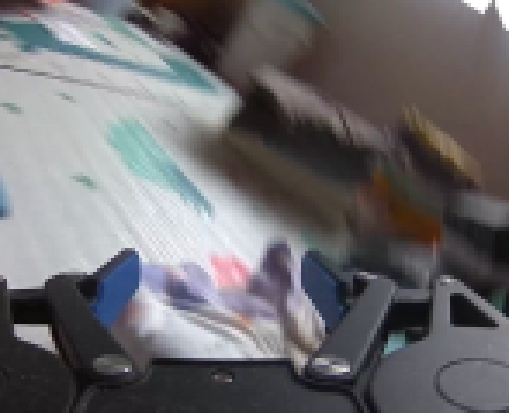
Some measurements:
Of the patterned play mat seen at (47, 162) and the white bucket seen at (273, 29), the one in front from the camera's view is the patterned play mat.
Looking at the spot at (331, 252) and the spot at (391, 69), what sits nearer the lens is the spot at (331, 252).
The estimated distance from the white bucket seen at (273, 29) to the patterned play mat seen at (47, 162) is 1307 mm.
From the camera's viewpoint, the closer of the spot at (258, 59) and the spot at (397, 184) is the spot at (397, 184).
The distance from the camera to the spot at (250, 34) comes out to 1431 mm.
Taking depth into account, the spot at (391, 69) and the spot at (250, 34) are 650 mm apart.
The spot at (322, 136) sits 612 mm from the camera.
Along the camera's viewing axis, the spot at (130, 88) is 651 mm out.
